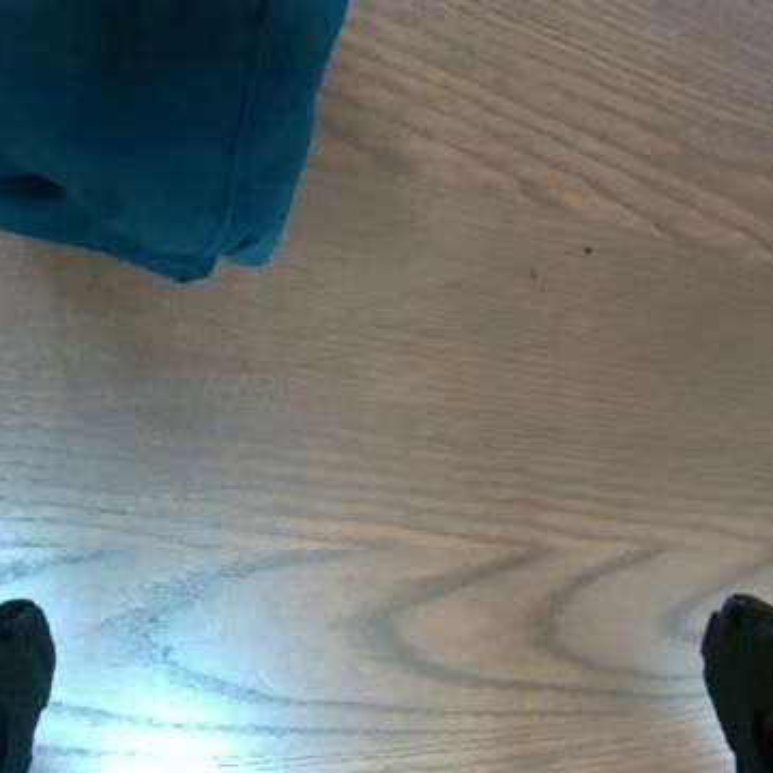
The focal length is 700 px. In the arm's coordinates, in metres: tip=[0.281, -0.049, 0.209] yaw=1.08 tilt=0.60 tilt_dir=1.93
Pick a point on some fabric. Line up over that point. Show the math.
Fabric: pixel (86, 121)
Going straight down, the gripper lands at: (165, 455)
Offset right in the picture: about -0.033 m
Offset up in the picture: about 0.108 m
Picture right, in the arm's axes = (cos(yaw), sin(yaw)) = (cos(1.08), sin(1.08)) = (0.471, 0.882)
Picture up, in the arm's axes = (-sin(yaw), cos(yaw)) = (-0.882, 0.471)
Move = offset right * picture right + offset up * picture up = -0.033 * (0.471, 0.882) + 0.108 * (-0.882, 0.471) = (-0.111, 0.022) m
Target = tip + move = (0.281, -0.049) + (-0.111, 0.022) = (0.170, -0.027) m
Length of the move = sqrt((-0.111)^2 + 0.022^2) = 0.113 m
Lined up before moving (within 0.02 m)? 0.113 >= 0.02, so no
